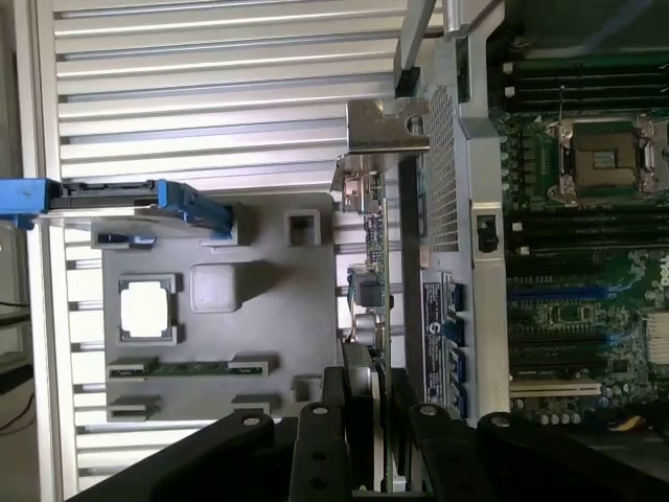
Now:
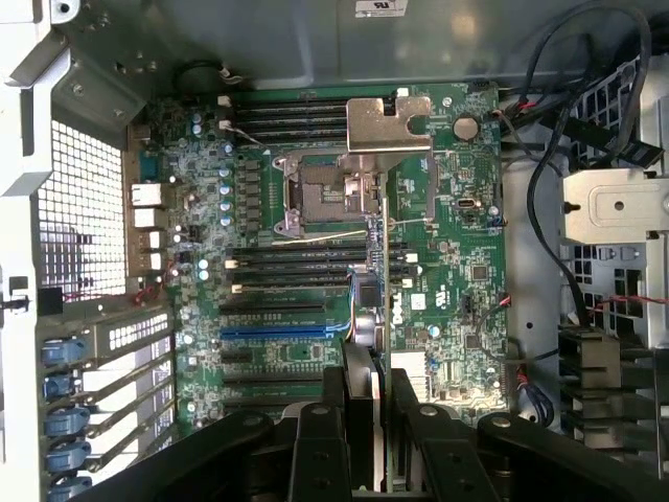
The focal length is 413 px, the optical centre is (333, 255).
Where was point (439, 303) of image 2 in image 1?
out of view
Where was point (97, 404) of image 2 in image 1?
hidden
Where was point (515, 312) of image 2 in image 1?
out of view
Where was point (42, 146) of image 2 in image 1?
[478, 94]
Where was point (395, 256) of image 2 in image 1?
[664, 220]
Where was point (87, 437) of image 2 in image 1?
hidden
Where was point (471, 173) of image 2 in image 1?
out of view
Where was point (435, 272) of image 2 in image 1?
out of view
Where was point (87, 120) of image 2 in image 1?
hidden
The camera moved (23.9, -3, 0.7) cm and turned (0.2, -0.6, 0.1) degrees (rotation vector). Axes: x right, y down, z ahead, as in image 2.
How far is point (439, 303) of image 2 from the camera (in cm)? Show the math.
In image 1: out of view, so can't triangulate
Depth ≈ 34.4 cm
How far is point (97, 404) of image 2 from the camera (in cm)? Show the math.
In image 1: hidden, so can't triangulate
Depth ≈ 24.9 cm
